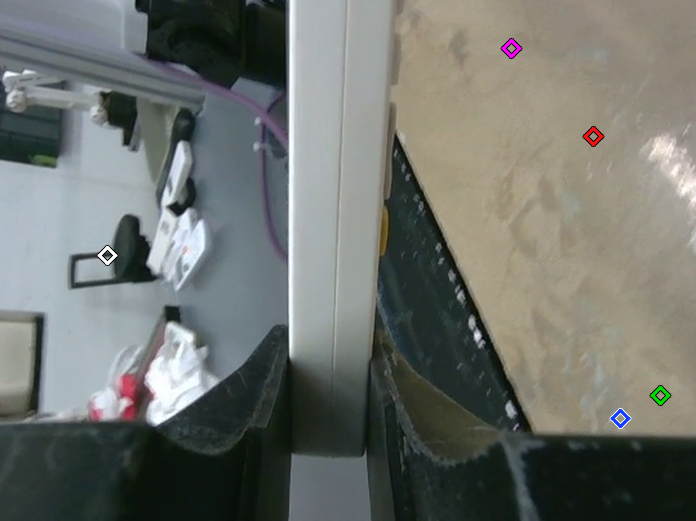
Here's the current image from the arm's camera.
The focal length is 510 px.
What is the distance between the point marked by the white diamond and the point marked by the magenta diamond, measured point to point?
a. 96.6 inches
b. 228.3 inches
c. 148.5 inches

a

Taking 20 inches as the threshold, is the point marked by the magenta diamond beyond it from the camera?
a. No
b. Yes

a

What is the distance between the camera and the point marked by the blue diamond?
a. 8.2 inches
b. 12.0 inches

a

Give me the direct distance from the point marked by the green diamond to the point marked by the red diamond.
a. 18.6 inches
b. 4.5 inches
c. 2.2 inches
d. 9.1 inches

b

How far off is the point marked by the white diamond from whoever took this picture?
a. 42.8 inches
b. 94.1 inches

b

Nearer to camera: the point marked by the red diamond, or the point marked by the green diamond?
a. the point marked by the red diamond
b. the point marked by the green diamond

b

